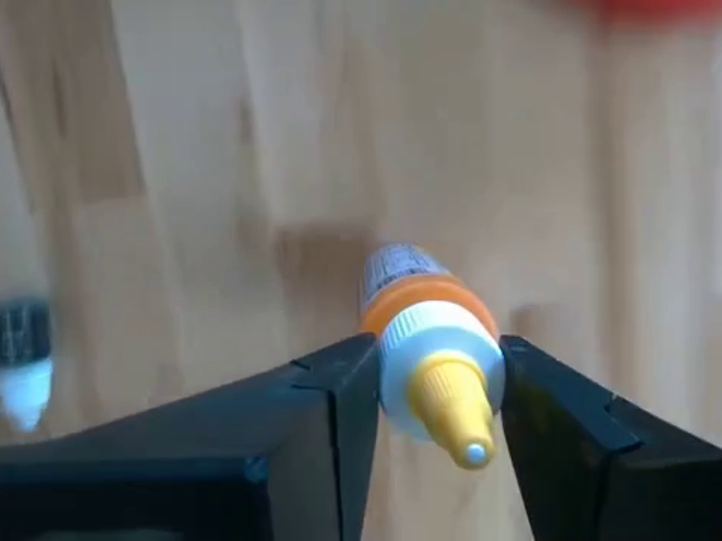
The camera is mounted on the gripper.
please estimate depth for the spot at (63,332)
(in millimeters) About 199 millimeters.
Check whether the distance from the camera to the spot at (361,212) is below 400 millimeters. Yes.
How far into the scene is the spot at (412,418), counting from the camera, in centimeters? About 9.6 centimeters.
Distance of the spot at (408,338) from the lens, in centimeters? About 9.7 centimeters.
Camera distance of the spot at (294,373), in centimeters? About 8.0 centimeters.
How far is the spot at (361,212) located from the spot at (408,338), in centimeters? About 10.7 centimeters.
